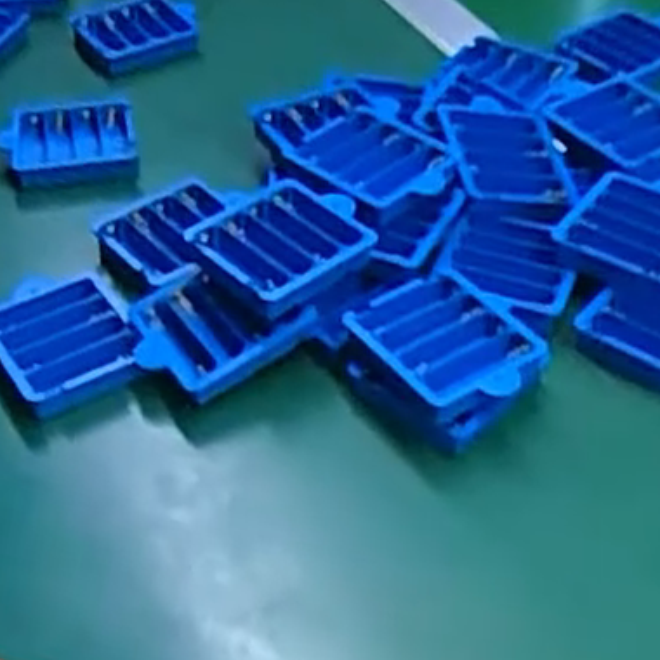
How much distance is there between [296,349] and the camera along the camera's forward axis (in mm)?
585

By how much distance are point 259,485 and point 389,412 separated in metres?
0.07

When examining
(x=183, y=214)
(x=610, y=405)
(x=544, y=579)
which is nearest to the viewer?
(x=544, y=579)

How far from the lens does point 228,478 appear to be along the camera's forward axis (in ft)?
1.79

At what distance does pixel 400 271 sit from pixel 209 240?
9.1 centimetres

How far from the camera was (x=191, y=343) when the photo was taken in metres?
0.57

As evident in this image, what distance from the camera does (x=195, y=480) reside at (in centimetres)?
54.5

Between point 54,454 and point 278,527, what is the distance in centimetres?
10.7

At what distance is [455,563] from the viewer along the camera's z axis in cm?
52.2

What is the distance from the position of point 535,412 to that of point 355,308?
0.310 feet

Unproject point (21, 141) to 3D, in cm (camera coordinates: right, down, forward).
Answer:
(-17.4, -10.6, 69.7)

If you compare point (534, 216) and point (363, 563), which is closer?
point (363, 563)

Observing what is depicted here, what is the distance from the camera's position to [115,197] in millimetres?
679

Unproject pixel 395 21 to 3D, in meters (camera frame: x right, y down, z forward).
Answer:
(0.046, -0.217, 0.881)

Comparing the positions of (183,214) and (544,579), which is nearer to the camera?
(544,579)

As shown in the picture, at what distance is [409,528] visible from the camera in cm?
53.0

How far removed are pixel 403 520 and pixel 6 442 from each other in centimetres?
17.7

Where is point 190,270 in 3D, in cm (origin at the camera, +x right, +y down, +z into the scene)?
(-6.7, -2.9, 60.5)

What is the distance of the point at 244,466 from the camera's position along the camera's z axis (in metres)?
0.55

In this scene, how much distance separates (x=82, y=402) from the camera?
56.9 cm

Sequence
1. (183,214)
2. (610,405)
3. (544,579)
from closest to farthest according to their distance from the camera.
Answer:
1. (544,579)
2. (610,405)
3. (183,214)

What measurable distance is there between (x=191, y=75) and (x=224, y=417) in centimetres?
29.4

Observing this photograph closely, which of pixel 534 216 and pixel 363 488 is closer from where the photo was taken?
pixel 363 488
